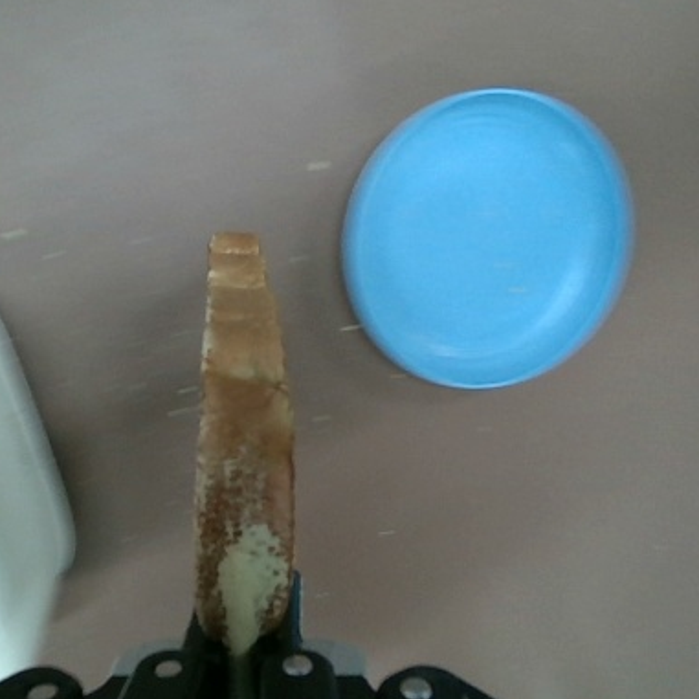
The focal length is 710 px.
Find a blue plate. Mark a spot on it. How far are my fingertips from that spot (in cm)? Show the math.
Where the fingertips would meet: pixel (249, 610), depth ≈ 16.4 cm
Blue plate: pixel (490, 222), depth ≈ 49.2 cm
Ahead = object depth - fingertip depth = 49.2 - 16.4 = 32.8 cm
Right of the fingertips ≈ 14.6 cm
Down from the fingertips ≈ -14.5 cm
Total distance = √(ahead² + right² + down²) = √(32.8² + 14.6² + (-14.5)²) = 38.7 cm
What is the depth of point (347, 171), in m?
0.471
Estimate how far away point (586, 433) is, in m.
0.551
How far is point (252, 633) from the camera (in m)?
0.125
